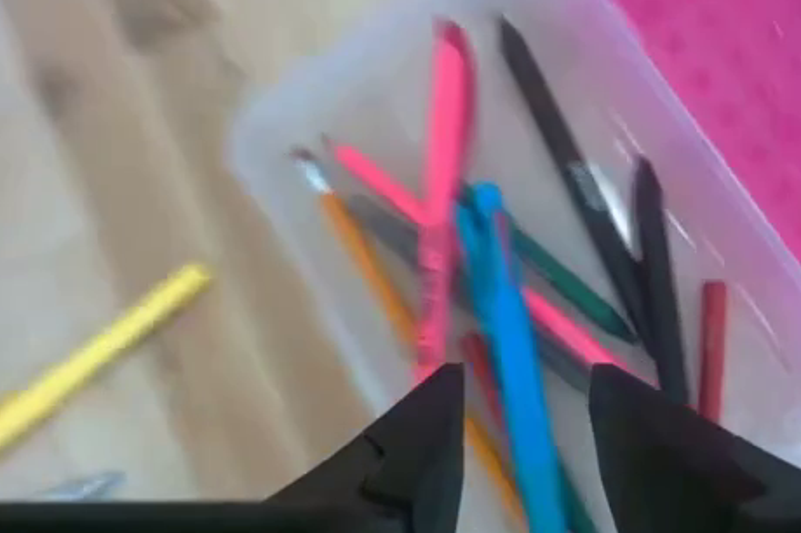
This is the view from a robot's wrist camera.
Looking at this frame, how far are the fingertips from the blue pen located at 516,356? Answer in a sentence.
Answer: The straight-line distance between the gripper tips and the blue pen located at 516,356 is 7.9 cm.
